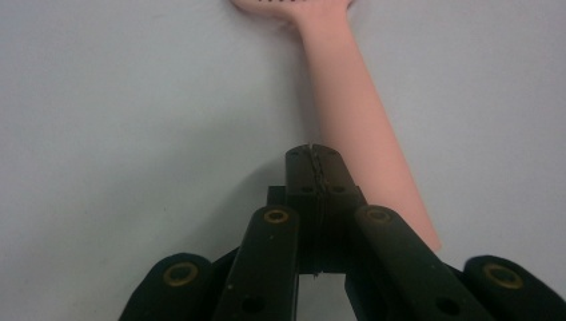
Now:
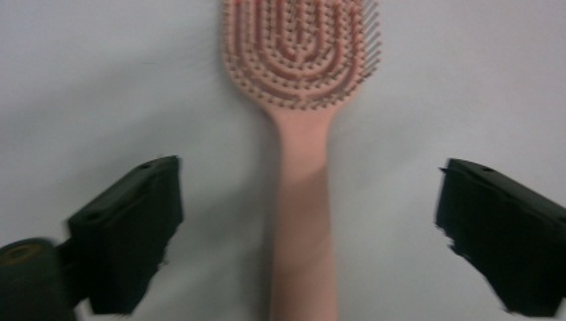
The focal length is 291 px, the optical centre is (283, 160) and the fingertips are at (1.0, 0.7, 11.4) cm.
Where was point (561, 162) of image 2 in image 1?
out of view
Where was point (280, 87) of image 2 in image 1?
out of view
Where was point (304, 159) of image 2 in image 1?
[331, 35]
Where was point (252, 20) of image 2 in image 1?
out of view
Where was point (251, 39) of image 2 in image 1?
out of view
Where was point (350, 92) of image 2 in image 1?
out of view
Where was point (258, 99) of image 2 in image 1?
[268, 3]
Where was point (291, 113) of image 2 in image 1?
[305, 3]
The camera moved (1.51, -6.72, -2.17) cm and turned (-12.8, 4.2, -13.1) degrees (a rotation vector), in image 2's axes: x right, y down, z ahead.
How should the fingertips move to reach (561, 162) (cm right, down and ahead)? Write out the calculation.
Match in image 1: out of view, so can't triangulate
Depth ≈ 16.6 cm
Right of the camera = (x - centre x) × depth / focal length = (561 - 283) × 16.6 / 291 = 15.9 cm
Down from the camera = (y - centre y) × depth / focal length = (162 - 160) × 16.6 / 291 = 0.1 cm
From the fingertips = (right, down, depth) - fingertips = (15.9, 0.1, 16.6) - (1.0, 0.7, 11.4) = (14.9, -0.6, 5.2) cm
Between the fingers? no
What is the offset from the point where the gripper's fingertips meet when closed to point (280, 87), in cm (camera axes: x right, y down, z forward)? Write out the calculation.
Match in image 1: out of view, so can't triangulate
Depth ≈ 12.8 cm
Right of the camera = (x - centre x) × depth / focal length = (280 - 283) × 12.8 / 291 = -0.1 cm
Down from the camera = (y - centre y) × depth / focal length = (87 - 160) × 12.8 / 291 = -3.2 cm
From the fingertips = (right, down, depth) - fingertips = (-0.1, -3.2, 12.8) - (1.0, 0.7, 11.4) = (-1.1, -3.9, 1.4) cm
Between the fingers? no
